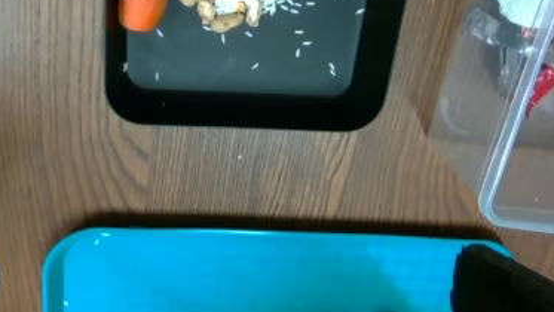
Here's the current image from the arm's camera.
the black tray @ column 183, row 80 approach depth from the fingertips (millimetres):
248
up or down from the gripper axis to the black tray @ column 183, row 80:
down
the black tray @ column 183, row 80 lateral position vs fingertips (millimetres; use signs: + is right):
-32
